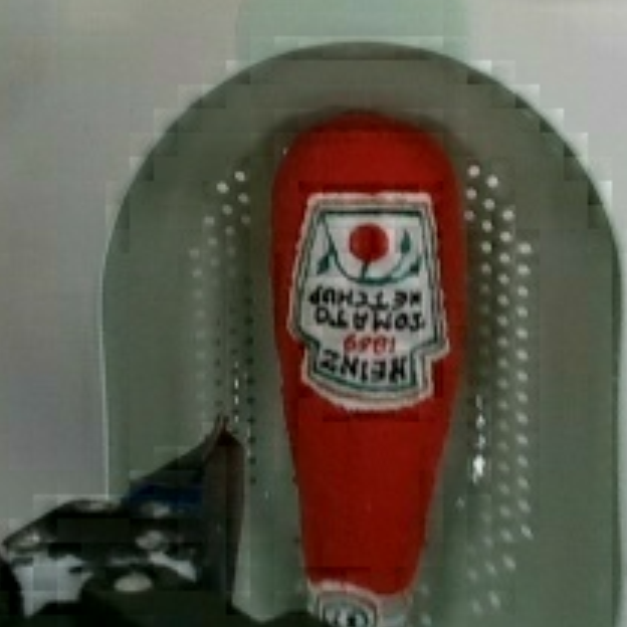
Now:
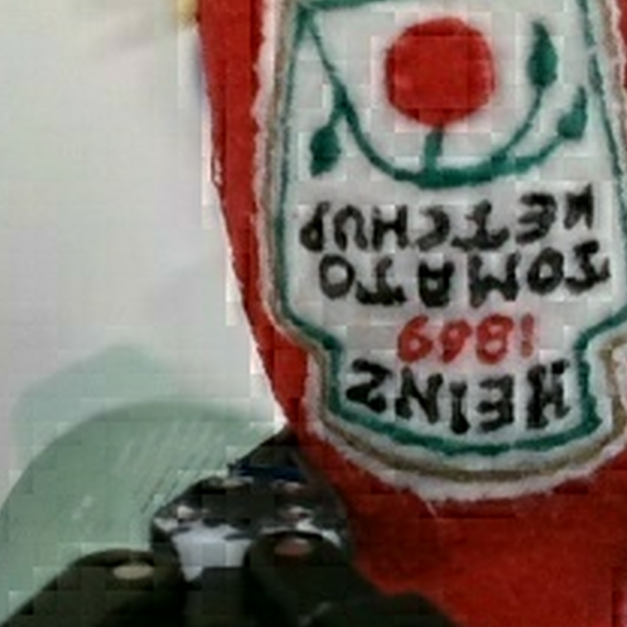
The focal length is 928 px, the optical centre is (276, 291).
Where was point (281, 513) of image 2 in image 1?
on the gripper
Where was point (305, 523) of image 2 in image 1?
on the gripper
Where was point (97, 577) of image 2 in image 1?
on the gripper
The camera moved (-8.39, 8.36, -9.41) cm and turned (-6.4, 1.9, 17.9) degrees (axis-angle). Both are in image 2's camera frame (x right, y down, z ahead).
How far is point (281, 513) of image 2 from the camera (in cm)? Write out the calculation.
In image 1: it moves with the camera, so can't triangulate
Depth ≈ 13.0 cm
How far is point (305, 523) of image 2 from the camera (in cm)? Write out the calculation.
In image 1: it moves with the camera, so can't triangulate
Depth ≈ 11.9 cm
